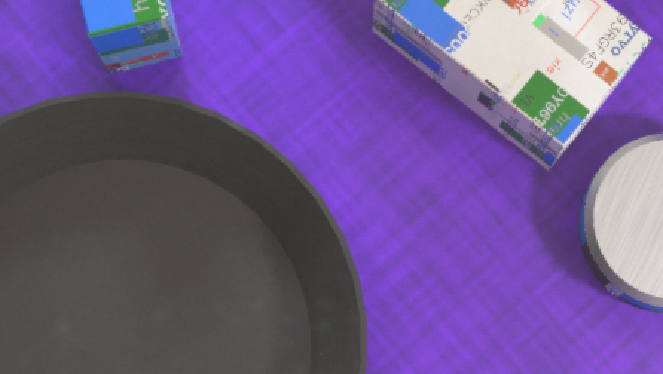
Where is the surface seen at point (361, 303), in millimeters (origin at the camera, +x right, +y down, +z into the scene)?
(14, 55, 970)

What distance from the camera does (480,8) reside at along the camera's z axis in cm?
95.8

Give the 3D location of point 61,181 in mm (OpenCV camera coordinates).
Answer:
(-133, -3, 1021)

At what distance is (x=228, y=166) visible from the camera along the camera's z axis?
1006 mm

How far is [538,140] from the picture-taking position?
3.202 ft

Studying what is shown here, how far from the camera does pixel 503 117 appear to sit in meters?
0.990

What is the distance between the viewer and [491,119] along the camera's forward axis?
101.4 centimetres

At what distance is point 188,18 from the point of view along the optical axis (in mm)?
1036

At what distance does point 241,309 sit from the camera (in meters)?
1.012

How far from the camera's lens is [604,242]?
98.4cm

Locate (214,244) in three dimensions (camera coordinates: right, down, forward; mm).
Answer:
(-57, 28, 1016)

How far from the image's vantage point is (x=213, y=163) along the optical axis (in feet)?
3.312
